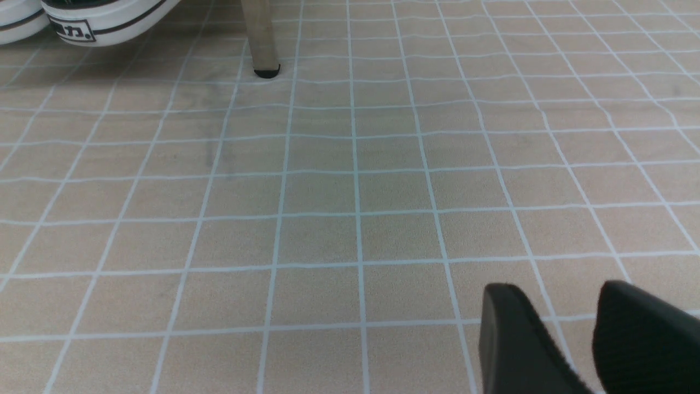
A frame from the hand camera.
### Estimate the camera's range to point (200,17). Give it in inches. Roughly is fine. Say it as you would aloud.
twenty inches

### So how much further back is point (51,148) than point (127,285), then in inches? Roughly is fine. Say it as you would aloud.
three inches

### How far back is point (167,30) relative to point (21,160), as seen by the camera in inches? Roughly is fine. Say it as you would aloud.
six inches

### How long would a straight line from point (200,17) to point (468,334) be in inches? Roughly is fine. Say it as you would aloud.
seventeen inches

